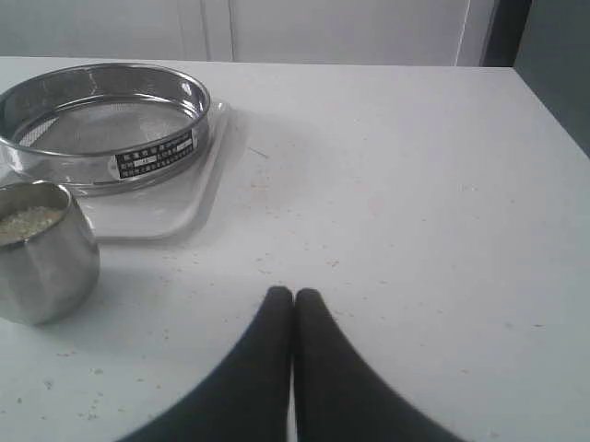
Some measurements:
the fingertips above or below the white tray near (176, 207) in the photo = below
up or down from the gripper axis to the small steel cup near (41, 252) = down
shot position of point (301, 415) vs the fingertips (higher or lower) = lower
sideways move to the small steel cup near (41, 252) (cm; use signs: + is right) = -14.9
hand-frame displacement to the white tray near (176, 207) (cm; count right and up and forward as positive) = -10.3, -7.9, 28.6
